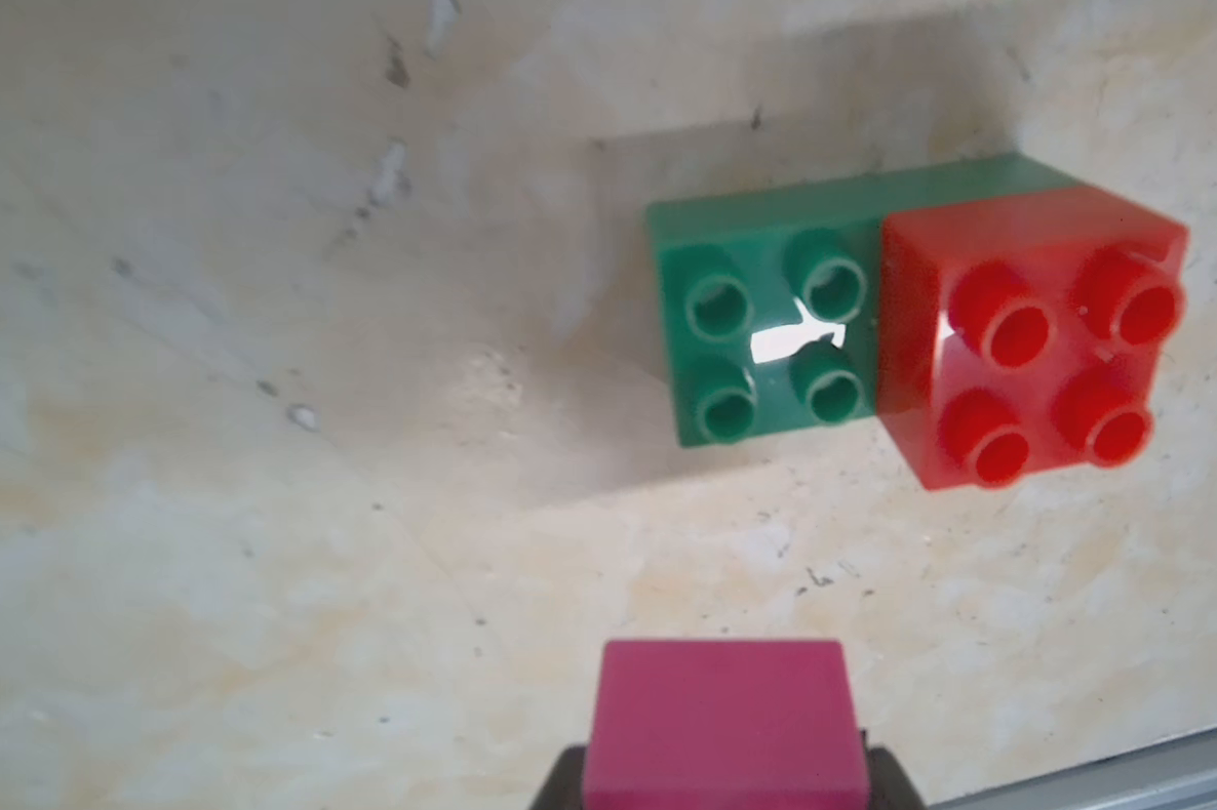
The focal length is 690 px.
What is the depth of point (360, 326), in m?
0.108
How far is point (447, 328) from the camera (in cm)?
11.1
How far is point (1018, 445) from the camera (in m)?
0.090
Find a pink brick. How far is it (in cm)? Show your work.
Position in the image: (727, 762)
Opposite edges: (584, 798), (866, 798)
Span in pixels = 866 - 584 = 282 px
True span ≈ 3.1 cm
Distance from the camera = focal length * true span / span in pixels = 690 * 3.1 / 282 = 7.6 cm
